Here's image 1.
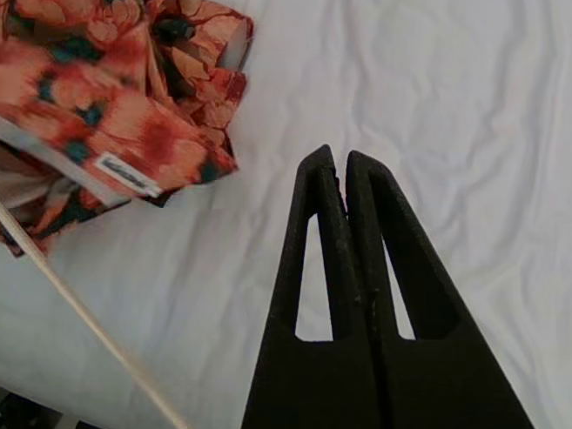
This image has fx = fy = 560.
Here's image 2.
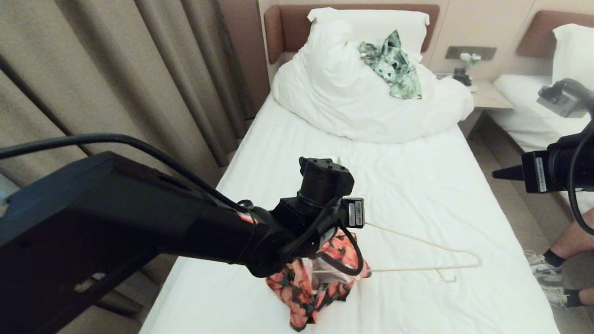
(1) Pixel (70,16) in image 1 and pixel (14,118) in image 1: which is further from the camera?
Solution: pixel (70,16) in image 1
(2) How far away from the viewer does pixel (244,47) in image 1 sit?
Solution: 59.8 cm
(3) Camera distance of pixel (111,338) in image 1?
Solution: 64.3 cm
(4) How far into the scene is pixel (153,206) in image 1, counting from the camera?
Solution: 63.2 cm
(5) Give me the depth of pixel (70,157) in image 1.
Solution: 46.7 cm
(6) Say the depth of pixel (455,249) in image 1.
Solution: 58.4 cm
